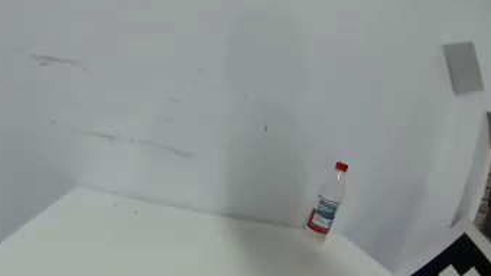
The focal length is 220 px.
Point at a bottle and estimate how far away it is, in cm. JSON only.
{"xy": [332, 191], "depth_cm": 55.3}
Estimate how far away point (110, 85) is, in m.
0.463
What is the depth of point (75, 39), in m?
0.413
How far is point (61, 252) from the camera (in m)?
0.261
